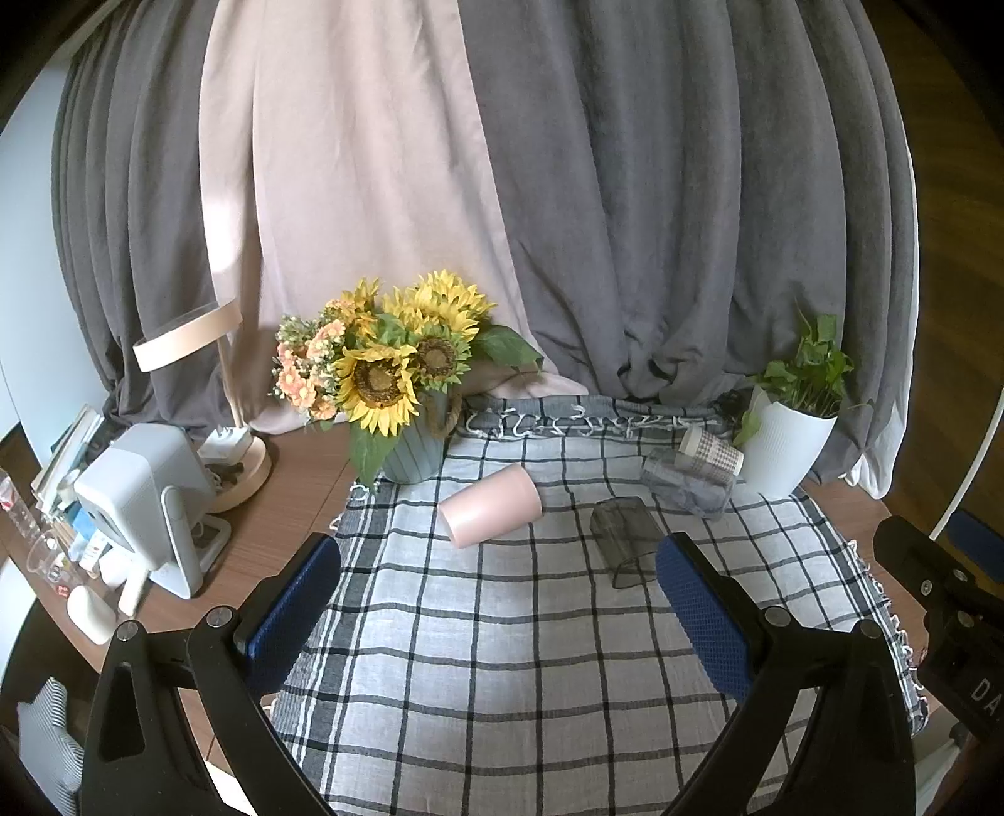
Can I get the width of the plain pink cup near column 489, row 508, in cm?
6.8 cm

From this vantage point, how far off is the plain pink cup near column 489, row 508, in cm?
41.7 cm

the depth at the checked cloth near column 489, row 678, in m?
0.299 m

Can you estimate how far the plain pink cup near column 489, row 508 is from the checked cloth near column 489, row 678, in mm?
184 mm

